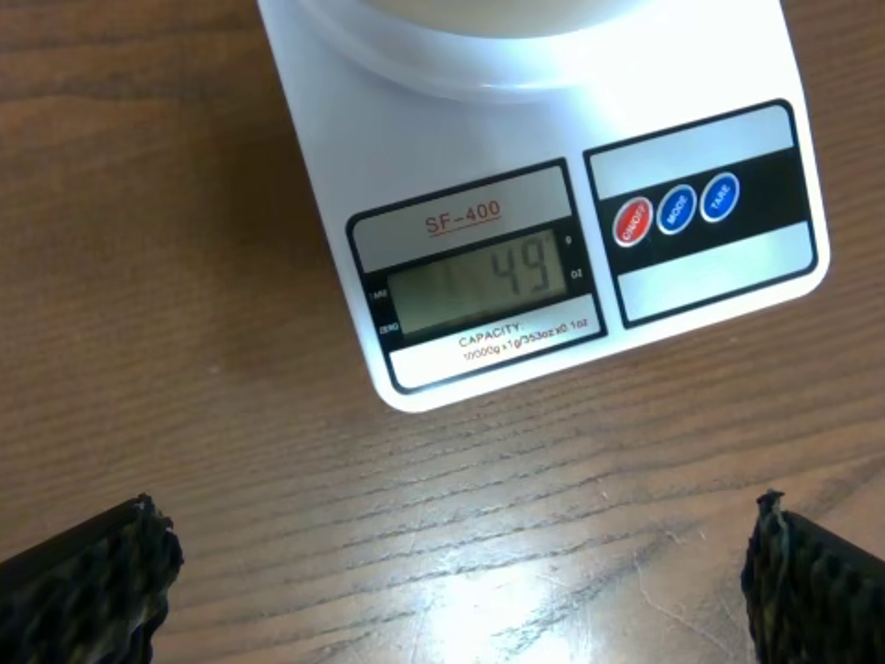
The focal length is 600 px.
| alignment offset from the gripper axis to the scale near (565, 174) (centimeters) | right 3.0, up 3.7 |
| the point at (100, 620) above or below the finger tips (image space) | below |
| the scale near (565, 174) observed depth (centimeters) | 17.6 |
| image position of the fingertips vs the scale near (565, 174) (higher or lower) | lower |
